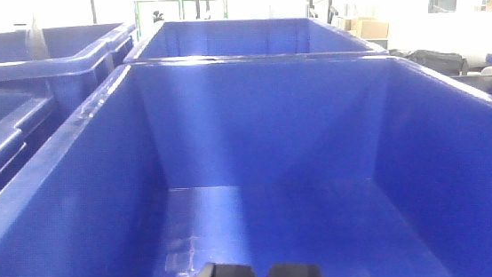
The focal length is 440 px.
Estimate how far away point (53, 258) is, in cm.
24.8
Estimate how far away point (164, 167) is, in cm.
58.6
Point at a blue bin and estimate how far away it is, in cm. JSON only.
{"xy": [268, 35], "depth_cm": 88.6}
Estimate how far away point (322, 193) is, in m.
0.577
